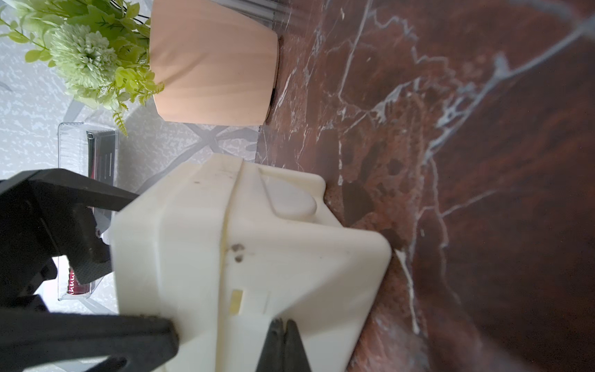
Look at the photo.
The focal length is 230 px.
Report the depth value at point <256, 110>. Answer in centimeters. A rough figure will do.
Around 41 centimeters
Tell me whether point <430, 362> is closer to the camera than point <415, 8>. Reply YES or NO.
YES
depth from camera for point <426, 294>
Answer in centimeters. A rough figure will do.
Around 8 centimeters
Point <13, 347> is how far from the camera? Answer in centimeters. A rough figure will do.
Around 6 centimeters
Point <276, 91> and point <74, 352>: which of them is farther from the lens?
Point <276, 91>
